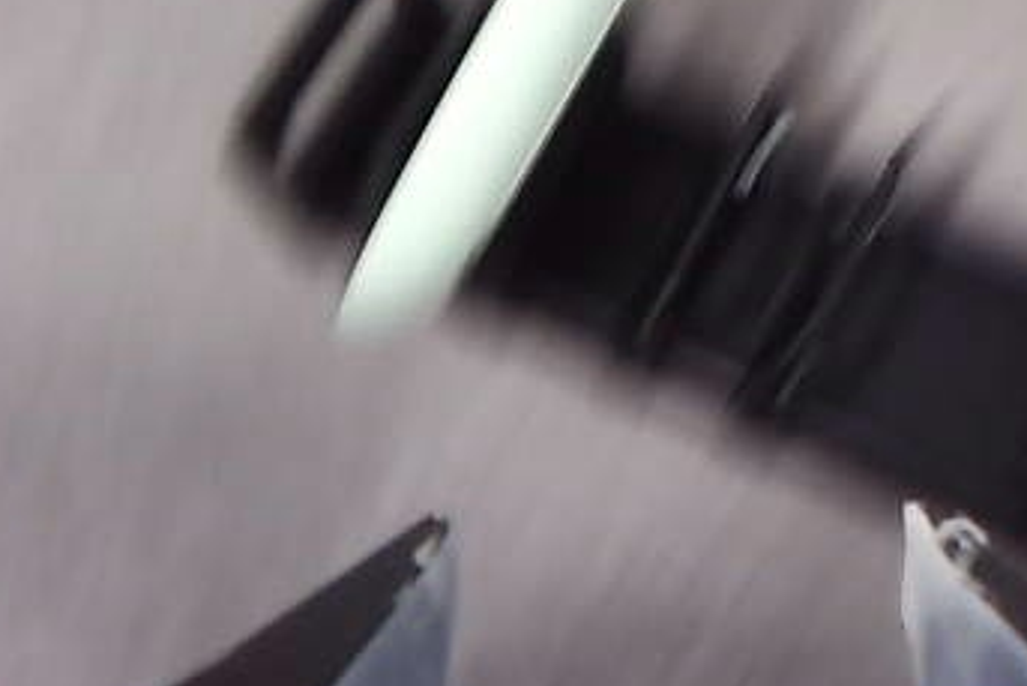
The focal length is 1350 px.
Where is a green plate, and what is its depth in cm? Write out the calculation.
Position in the image: (516, 37)
Opposite edges: (483, 20), (584, 78)
Apparent span = sqrt((584 - 483)**2 + (78 - 20)**2) = 116 px
Real span ~ 3.2 cm
Distance = focal length * real span / apparent span = 1350 * 3.2 / 116 = 37.2 cm
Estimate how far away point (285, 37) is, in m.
0.580
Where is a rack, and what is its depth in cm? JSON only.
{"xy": [1010, 354], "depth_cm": 50.4}
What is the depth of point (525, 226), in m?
0.512
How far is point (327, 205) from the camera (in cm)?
51.7
